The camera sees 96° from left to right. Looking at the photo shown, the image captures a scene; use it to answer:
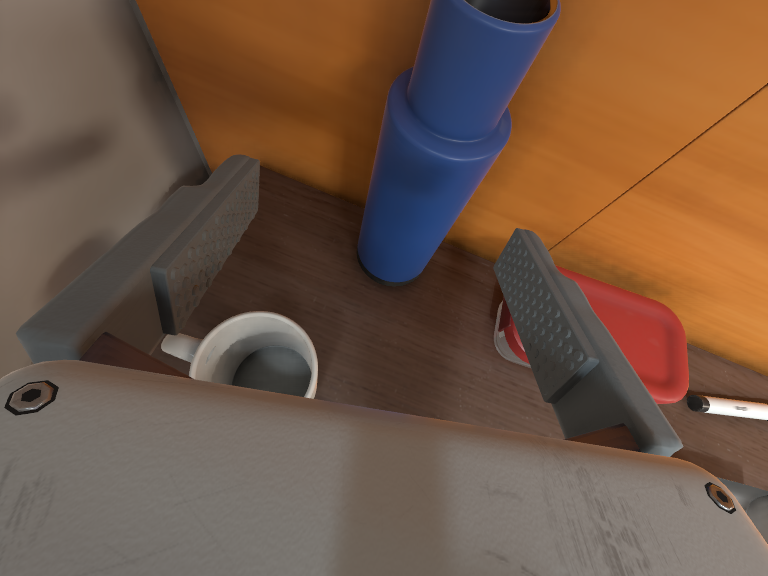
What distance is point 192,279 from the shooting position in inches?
3.52

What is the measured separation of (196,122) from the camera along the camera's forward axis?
1.215 feet

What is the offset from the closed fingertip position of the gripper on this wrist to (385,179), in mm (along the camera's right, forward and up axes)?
(-1, 85, 43)

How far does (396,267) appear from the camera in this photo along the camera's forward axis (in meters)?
0.318

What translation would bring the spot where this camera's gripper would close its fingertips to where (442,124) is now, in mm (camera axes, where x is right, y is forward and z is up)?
(29, 37, 57)

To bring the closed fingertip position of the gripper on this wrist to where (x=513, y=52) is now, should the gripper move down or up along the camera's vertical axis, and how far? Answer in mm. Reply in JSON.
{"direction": "up", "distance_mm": 70}

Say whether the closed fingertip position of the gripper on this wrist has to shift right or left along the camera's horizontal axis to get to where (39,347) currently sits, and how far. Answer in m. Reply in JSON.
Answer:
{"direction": "left", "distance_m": 0.058}

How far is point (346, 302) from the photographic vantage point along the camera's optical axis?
0.350 metres

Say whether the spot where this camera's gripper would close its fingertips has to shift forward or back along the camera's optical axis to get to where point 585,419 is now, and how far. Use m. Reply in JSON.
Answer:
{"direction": "back", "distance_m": 0.051}

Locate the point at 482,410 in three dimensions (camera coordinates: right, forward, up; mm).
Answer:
(95, 334, -118)

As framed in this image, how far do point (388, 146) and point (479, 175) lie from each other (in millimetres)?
58

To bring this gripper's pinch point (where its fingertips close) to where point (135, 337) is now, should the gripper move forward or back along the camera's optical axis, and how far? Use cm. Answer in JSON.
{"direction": "back", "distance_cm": 6.8}

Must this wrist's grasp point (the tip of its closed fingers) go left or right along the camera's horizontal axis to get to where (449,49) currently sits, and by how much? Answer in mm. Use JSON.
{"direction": "right", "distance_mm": 27}

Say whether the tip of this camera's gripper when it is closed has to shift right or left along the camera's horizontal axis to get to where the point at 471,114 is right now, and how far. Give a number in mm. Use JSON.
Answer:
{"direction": "right", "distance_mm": 42}

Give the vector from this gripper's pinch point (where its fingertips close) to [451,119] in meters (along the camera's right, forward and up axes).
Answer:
(0.033, 0.033, 0.058)

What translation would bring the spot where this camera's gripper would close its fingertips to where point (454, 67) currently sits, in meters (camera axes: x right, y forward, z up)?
(0.030, 0.011, 0.070)

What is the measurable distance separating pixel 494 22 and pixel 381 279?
239 millimetres

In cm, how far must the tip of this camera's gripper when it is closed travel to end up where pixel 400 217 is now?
10.6

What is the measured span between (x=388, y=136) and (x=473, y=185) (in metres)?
0.061

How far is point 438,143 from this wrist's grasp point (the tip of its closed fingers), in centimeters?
7.2
